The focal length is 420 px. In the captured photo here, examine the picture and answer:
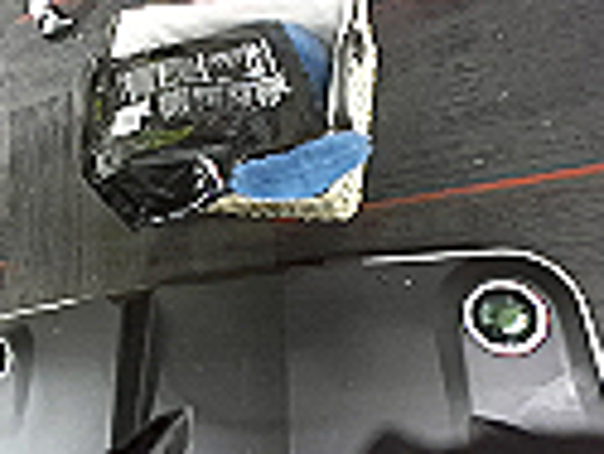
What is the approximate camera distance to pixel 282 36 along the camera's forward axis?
1.915 ft

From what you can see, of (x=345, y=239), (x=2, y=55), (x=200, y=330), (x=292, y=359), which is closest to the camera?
(x=292, y=359)

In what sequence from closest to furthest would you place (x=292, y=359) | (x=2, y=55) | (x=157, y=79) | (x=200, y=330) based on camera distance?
(x=292, y=359) < (x=200, y=330) < (x=157, y=79) < (x=2, y=55)

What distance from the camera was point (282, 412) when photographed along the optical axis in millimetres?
388

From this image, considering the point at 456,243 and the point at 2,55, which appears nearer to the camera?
the point at 456,243

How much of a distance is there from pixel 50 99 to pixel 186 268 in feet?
1.762

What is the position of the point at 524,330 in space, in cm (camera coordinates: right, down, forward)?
(15.7, 7.4, 31.8)

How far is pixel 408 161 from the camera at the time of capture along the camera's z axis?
0.654 meters

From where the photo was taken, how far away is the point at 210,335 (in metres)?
0.444

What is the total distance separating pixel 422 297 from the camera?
13.85 inches

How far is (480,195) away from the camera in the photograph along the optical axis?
0.619 m

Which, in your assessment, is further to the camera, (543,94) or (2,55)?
(2,55)

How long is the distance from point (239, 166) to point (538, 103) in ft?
1.436

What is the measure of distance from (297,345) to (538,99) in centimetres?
49.7

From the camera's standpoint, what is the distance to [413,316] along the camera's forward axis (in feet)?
1.147

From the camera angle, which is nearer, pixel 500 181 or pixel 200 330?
pixel 200 330

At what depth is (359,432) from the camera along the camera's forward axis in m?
0.338

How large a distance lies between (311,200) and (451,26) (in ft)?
1.223

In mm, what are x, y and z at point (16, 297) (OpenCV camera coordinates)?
(-600, 148, 825)

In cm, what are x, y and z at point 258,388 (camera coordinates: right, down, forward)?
(-4.3, 15.8, 40.6)

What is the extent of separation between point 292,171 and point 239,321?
170mm

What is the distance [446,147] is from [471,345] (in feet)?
1.258

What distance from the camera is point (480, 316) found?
329mm
